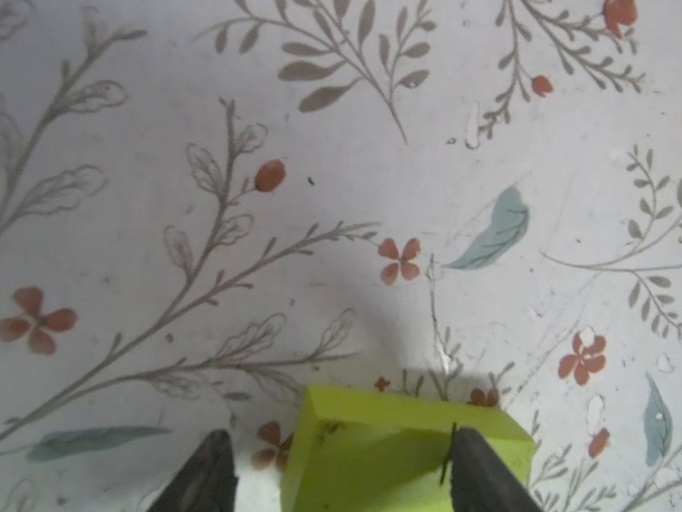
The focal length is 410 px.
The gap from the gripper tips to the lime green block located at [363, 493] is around 1 centimetre.
